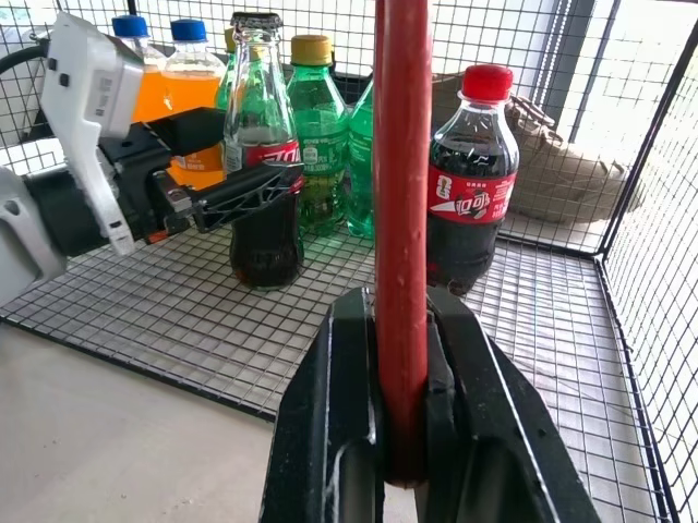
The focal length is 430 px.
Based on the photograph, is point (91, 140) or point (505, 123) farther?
point (505, 123)

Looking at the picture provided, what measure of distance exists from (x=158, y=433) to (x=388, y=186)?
0.682 feet

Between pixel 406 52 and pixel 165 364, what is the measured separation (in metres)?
0.24

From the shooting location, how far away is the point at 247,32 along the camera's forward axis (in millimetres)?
251

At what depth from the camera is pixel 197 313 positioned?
0.29 metres

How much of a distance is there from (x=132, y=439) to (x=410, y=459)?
0.20 meters

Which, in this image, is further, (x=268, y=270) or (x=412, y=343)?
(x=268, y=270)

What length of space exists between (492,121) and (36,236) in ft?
0.83

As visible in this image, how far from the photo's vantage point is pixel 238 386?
0.782 ft

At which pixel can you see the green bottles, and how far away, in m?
[322,143], 0.326 m

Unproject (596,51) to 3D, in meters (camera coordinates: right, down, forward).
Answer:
(0.360, -0.299, 0.608)

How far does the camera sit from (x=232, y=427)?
0.719 feet

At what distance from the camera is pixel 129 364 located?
0.24 meters

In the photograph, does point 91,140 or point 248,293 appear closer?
point 91,140

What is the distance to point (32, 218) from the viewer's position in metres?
0.20

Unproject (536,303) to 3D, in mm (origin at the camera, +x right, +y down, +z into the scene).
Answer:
(140, 31, 313)

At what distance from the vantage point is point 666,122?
11.77 inches

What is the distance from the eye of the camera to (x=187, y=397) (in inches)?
9.16
